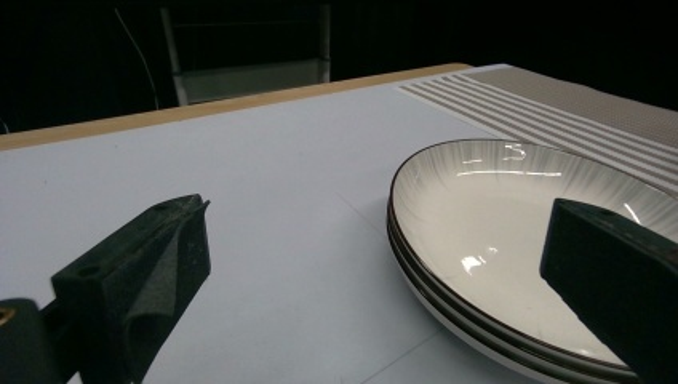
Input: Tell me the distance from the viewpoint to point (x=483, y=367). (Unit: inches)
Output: Looks like 6.6in.
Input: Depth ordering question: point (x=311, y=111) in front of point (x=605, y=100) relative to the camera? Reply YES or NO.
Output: YES
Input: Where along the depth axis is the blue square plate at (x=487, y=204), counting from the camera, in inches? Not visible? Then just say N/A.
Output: N/A
